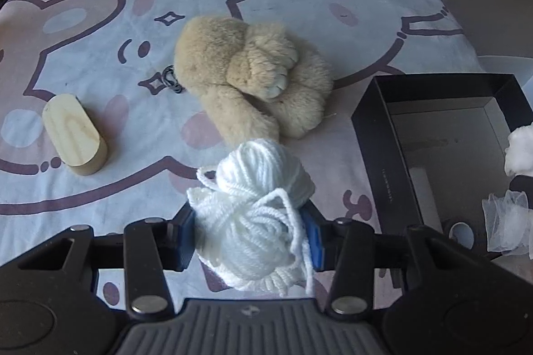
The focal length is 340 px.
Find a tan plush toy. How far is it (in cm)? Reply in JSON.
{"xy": [250, 78], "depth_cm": 28.1}
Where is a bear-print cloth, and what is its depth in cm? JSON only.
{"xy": [69, 31], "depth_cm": 38.7}
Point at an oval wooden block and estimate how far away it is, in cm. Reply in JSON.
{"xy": [74, 133], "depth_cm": 29.1}
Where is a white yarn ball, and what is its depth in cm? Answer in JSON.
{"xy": [256, 204], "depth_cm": 12.5}
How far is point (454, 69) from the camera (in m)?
0.382
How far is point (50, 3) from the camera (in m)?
0.414
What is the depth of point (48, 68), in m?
0.357
